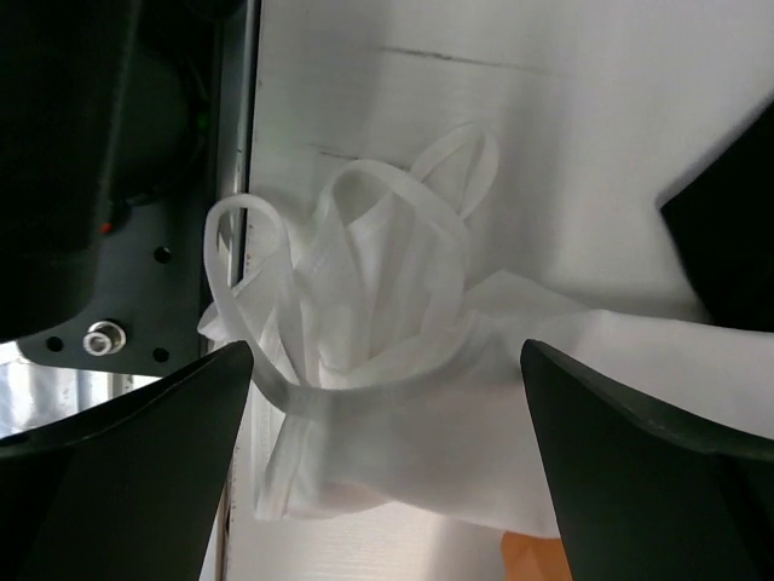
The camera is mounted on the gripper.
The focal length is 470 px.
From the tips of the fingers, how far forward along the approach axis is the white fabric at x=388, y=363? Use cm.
1.2 cm
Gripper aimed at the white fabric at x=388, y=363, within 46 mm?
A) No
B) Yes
B) Yes
